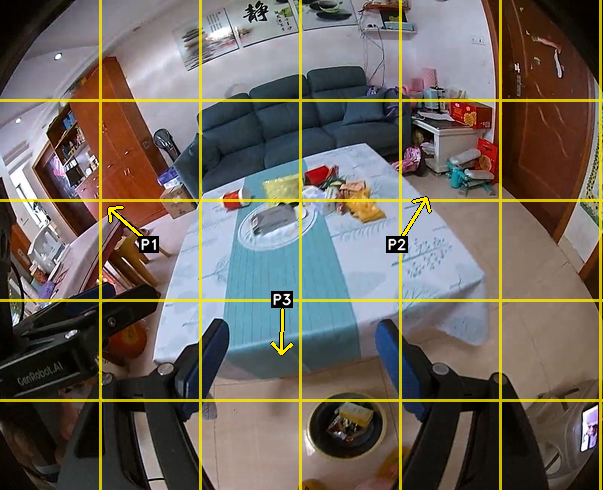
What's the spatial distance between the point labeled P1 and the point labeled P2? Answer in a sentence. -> The point labeled P1 and the point labeled P2 sit about 3.52 meters from each other.
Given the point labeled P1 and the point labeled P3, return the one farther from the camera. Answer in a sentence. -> Ranking the point labeled P1 and the point labeled P3 by depth, the farther comes out as the point labeled P1.
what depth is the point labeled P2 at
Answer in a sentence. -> From where the picture was taken, the point labeled P2 is about 1.44 meters away.
